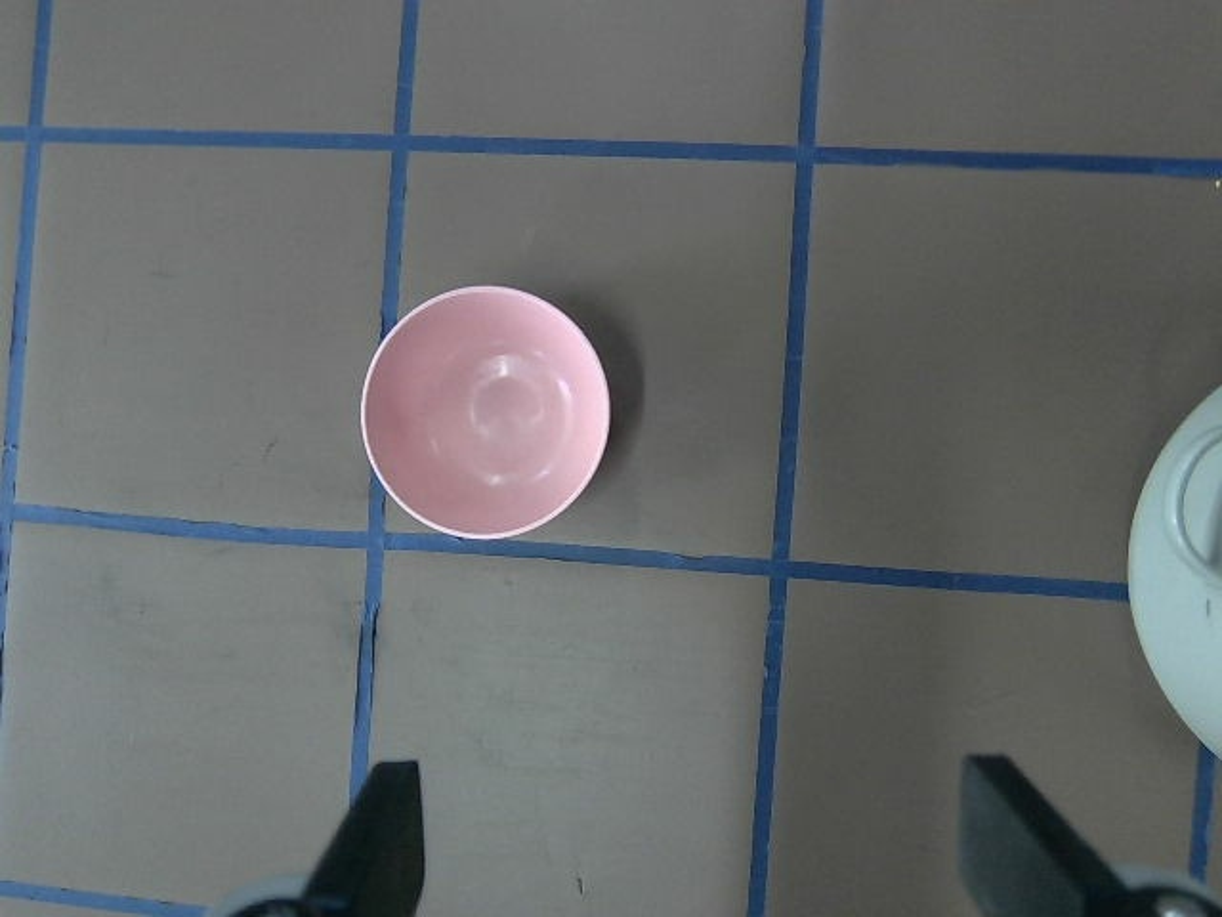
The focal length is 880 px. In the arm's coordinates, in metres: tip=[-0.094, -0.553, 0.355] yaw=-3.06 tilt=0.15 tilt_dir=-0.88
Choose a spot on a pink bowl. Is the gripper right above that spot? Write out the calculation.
Pink bowl: at (485, 402)
Spot straight below the gripper: (692, 569)
Gap right in the image: about -0.120 m
Gap up in the image: about 0.100 m
Image right, in the arm's axes = (cos(yaw), sin(yaw)) = (cos(-3.06), sin(-3.06)) = (-0.997, -0.082)
Image up, in the arm's axes = (-sin(yaw), cos(yaw)) = (0.082, -0.997)
Move = gap right * image right + gap up * image up = -0.120 * (-0.997, -0.082) + 0.100 * (0.082, -0.997) = (0.128, -0.090) m
Target = tip + move = (-0.094, -0.553) + (0.128, -0.090) = (0.034, -0.643) m
Distance to move = sqrt(0.128^2 + (-0.090)^2) = 0.156 m
Lined up (within 0.02 m)? 0.156 >= 0.02, so no
